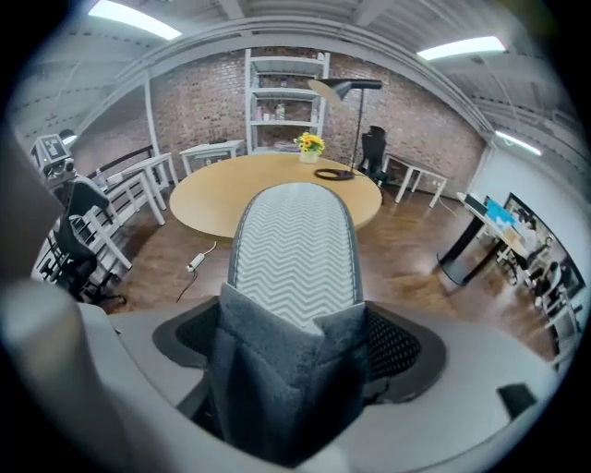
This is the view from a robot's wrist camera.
Relative to the camera, point x=328, y=255 sits at a depth of 4 in.
Comparing point x=414, y=166 with point x=307, y=308, the nearer to the camera is point x=307, y=308.
In this image, the depth of point x=316, y=269 is roughly 4 in.
Looking through the camera, point x=377, y=289 is about 40 in away.
